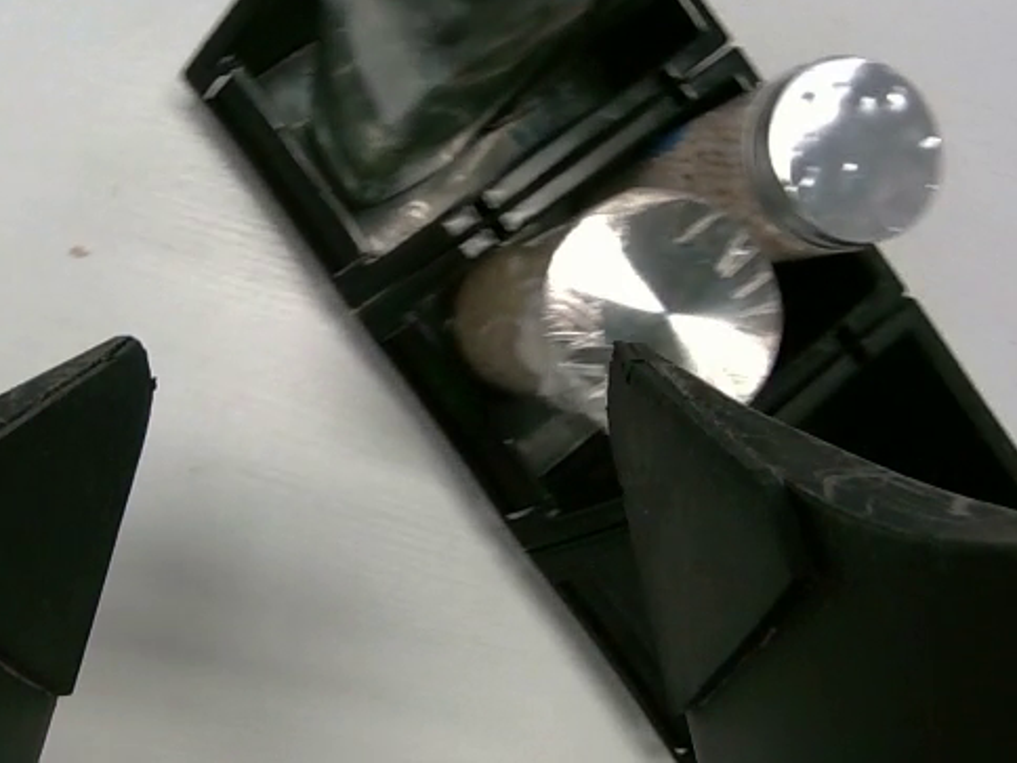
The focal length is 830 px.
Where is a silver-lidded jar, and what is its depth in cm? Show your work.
Pixel: (824, 158)
Endpoints: (759, 89), (837, 250)
Apparent size = √((837 − 759)² + (250 − 89)²) = 179 px
Actual size ≈ 5.3 cm
Distance = focal length × actual size / apparent size = 830 × 5.3 / 179 = 24.6 cm
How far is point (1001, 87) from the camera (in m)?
0.430
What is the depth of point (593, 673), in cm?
36.5
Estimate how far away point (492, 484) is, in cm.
33.5
